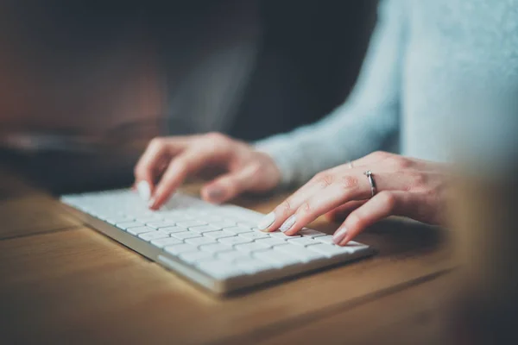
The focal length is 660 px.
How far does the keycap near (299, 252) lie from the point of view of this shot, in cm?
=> 45.9 cm.
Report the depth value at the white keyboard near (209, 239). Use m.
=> 0.489 m.
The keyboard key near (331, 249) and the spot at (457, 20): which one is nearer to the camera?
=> The keyboard key near (331, 249).
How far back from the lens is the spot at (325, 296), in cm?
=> 41.6 cm.
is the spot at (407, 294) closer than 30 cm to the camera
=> No.
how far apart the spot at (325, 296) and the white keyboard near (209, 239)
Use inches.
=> 4.4 in.
